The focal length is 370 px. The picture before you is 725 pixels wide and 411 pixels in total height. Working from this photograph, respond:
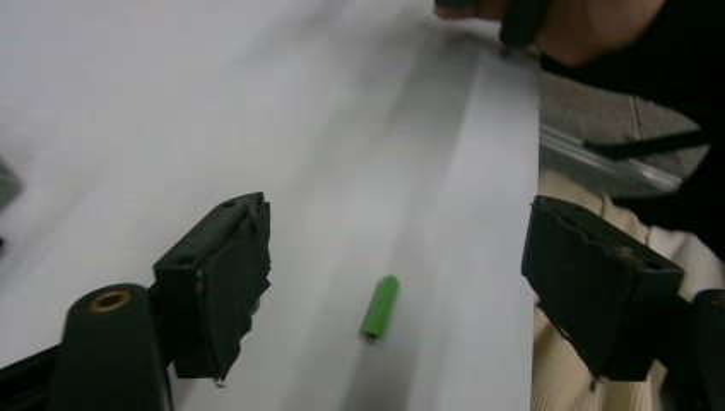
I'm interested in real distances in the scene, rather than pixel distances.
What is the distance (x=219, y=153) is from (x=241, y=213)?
99 mm

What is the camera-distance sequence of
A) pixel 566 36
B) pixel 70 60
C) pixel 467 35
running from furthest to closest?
pixel 467 35, pixel 566 36, pixel 70 60

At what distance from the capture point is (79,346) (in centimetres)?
5.2

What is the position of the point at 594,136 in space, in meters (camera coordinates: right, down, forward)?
(0.778, -0.234, 1.238)

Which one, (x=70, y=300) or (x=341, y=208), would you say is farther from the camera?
(x=341, y=208)

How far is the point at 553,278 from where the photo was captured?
0.292ft

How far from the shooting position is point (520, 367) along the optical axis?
0.479ft

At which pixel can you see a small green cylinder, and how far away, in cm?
(382,307), 14.3 cm

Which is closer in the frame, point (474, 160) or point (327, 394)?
point (327, 394)

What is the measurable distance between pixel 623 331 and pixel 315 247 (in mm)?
111

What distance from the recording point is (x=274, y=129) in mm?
187

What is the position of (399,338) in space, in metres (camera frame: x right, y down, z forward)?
(0.014, 0.051, 0.142)

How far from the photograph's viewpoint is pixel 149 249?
142 millimetres

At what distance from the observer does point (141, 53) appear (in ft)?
0.648

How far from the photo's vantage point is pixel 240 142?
17.8cm

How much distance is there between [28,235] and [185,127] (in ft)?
0.243

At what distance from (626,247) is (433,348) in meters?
0.087

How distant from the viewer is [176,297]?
0.065m
